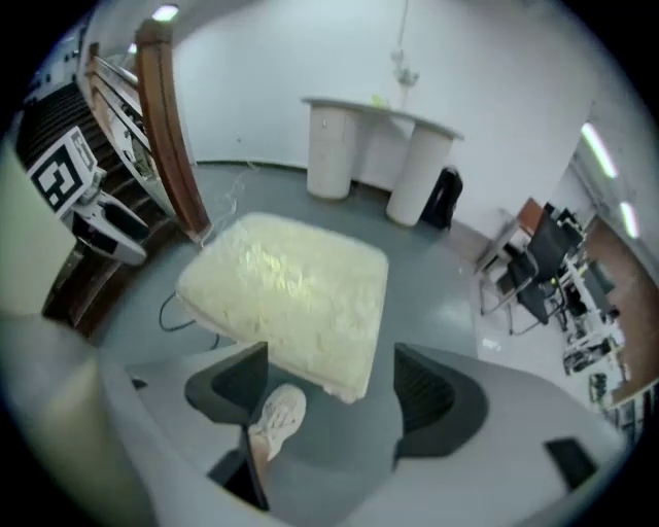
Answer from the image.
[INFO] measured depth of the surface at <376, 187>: 152 cm.
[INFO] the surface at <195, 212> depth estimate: 75 cm.
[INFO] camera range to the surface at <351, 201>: 135 cm.
